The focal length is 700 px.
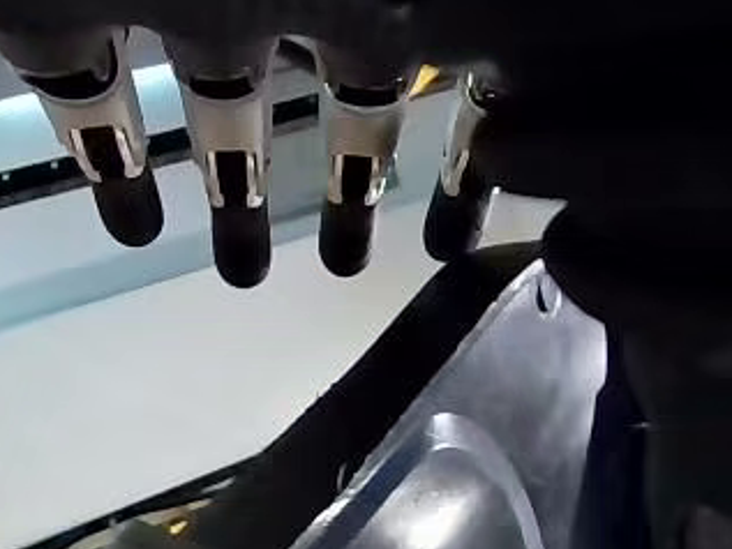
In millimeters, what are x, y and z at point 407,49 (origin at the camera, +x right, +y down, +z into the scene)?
(4, -22, 74)

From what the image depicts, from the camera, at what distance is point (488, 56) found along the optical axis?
6.5 centimetres

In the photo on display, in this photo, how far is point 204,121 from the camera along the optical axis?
142 millimetres

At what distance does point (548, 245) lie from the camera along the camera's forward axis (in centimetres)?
7.5

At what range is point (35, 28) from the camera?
0.089 metres

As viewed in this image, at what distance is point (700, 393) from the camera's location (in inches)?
2.55

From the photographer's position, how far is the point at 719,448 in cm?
6.9

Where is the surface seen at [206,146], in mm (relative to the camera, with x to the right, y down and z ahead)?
(-33, -25, 148)

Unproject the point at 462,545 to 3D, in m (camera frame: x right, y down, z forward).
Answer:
(0.020, 0.056, 0.137)

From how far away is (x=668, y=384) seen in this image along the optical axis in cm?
6.7

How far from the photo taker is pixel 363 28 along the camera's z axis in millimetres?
77

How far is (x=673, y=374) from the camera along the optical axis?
0.066 metres
